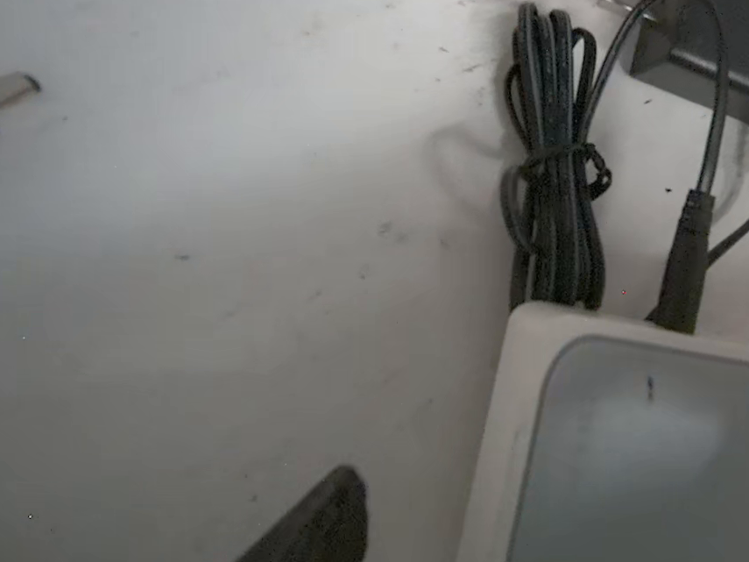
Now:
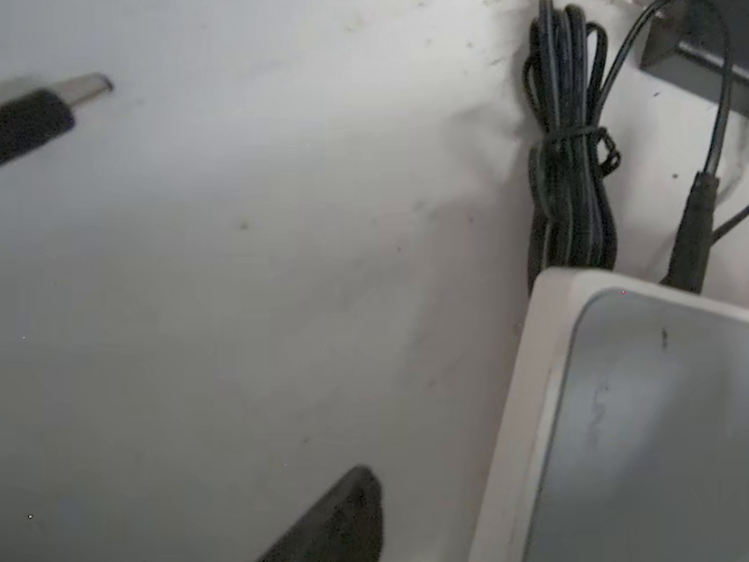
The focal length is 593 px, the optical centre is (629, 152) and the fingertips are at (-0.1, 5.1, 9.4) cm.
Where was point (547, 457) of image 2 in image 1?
[514, 532]
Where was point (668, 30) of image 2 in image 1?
[660, 34]
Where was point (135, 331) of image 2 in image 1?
[63, 377]
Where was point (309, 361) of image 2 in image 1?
[262, 407]
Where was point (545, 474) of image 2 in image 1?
[512, 553]
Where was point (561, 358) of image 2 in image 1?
[530, 418]
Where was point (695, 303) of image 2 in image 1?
[685, 345]
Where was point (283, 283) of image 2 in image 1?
[232, 320]
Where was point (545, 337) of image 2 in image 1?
[516, 389]
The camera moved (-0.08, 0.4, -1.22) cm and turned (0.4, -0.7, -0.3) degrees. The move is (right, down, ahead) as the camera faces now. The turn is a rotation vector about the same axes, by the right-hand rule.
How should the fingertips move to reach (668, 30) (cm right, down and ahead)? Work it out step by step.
Same point in image 1: (660, 34)
Lens distortion: small
Corrected for the turn = (660, 34) rotated by (-0.4, 0.7, 0.3) degrees = (668, 38)
Disparity in y = 38 − 30 = 8 px, too small to triangulate
Depth by eye ≈ 15.2 cm
Right of the camera ≈ 1.0 cm
Down from the camera ≈ -2.9 cm
From the fingertips = (right, down, depth) − fingertips = (1.0, -2.9, 15.2) − (-0.1, 5.1, 9.4) = (1.1, -8.0, 5.8) cm
Would closing now pinch that exact spot? no
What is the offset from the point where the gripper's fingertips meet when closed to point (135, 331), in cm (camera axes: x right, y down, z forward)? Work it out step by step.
Same point in image 1: (63, 377)
Lens distortion: small
Corrected for the turn = (63, 377) rotated by (-0.4, 0.7, 0.3) degrees = (74, 376)
Disparity in x = 74 − 135 = -61 px
Pixels from centre = 74 − 629 = -555 px
Depth = (focal length × move right − pixels from centre × move ahead) ÷ disparity = (593 × (-0.08) − (-555) × (-1.22)) ÷ (-61) = (-47.44 − 677.1) ÷ (-61) = -724.54 ÷ (-61) = 11.9 cm
Right of the camera ≈ -10.0 cm
Down from the camera ≈ 3.4 cm
From the fingertips = (right, down, depth) − fingertips = (-10.0, 3.4, 11.9) − (-0.1, 5.1, 9.4) = (-9.9, -1.7, 2.5) cm
Would closing now pinch that exact spot? no
